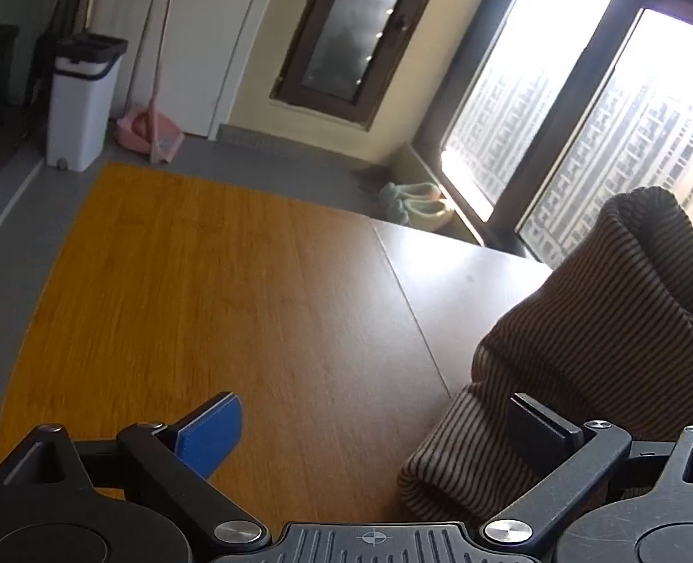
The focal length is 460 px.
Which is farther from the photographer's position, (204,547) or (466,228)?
(466,228)

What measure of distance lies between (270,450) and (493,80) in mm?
1779

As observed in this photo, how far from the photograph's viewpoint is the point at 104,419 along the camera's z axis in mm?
182

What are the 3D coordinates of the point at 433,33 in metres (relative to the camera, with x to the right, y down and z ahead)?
(0.339, -1.004, 1.645)

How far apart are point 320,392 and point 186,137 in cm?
167.3

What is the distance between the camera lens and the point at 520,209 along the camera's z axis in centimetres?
139.0

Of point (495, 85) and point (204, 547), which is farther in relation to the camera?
point (495, 85)

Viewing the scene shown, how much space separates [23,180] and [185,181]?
1.062 m

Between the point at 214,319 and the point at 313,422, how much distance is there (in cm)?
8.5

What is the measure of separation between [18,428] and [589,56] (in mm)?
1463

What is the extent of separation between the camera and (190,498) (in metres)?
0.069

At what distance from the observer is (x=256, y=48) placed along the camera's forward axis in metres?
1.572

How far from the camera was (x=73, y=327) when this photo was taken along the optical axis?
0.214 m

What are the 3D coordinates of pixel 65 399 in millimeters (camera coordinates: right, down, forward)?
(-132, 54, 180)

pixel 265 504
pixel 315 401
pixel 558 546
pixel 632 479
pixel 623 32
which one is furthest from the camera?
pixel 623 32

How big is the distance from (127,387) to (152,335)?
40 mm

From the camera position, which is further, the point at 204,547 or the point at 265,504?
the point at 265,504

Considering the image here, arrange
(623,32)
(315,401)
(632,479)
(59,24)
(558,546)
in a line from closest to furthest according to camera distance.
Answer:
(558,546)
(632,479)
(315,401)
(623,32)
(59,24)

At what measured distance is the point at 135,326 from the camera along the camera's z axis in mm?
235

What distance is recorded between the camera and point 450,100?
1.796 meters

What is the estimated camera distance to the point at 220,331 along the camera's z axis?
26.0cm

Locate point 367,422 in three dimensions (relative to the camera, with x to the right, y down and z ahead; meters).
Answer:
(0.011, 0.078, 0.247)

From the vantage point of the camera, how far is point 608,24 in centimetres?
102.7
